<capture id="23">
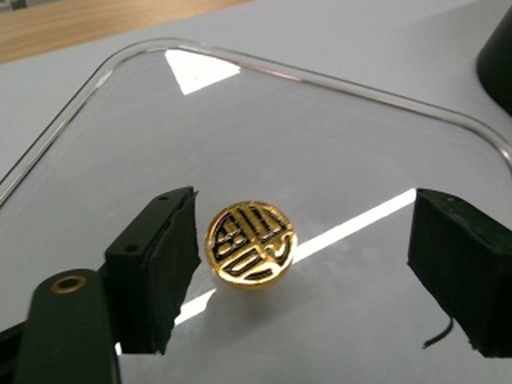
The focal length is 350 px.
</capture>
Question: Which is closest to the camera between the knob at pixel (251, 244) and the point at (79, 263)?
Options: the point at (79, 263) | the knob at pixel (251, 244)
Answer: the knob at pixel (251, 244)

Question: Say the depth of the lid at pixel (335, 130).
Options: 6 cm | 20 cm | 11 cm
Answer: 20 cm

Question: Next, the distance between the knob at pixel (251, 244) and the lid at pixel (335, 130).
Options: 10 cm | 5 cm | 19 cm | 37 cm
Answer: 10 cm

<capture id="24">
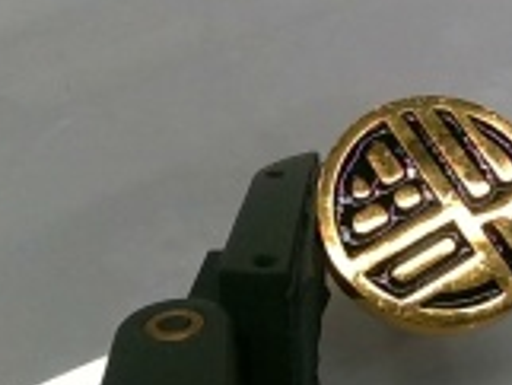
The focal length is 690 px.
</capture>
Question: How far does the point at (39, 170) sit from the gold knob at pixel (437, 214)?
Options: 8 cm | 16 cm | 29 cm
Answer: 8 cm

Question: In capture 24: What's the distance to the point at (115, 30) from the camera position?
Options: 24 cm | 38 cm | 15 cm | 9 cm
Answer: 15 cm

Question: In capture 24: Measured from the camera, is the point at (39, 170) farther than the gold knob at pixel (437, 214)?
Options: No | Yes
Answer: Yes

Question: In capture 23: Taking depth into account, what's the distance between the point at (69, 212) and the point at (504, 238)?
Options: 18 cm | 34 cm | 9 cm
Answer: 18 cm

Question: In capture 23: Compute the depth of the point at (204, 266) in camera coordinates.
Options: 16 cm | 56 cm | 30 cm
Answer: 16 cm

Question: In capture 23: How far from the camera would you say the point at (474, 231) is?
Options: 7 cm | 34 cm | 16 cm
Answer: 7 cm

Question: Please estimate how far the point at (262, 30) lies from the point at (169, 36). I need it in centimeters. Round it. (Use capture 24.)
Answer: 2 cm.

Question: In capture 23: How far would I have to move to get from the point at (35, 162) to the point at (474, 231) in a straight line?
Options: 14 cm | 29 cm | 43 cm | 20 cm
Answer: 20 cm

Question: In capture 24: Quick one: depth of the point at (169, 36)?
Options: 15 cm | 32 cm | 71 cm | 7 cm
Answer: 15 cm

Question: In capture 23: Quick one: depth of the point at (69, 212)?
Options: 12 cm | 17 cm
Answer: 17 cm

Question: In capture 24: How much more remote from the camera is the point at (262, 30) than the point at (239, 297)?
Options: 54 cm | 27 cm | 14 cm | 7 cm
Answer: 7 cm

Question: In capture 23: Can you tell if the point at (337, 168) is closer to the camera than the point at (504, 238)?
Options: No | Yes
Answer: No

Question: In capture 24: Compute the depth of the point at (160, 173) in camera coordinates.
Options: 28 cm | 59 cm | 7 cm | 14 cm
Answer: 14 cm

